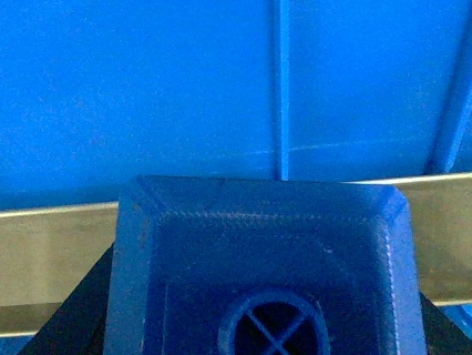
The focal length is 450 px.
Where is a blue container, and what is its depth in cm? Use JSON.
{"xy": [252, 285], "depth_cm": 5.9}
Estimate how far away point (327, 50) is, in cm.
16.9
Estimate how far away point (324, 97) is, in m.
0.182
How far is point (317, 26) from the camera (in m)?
0.163
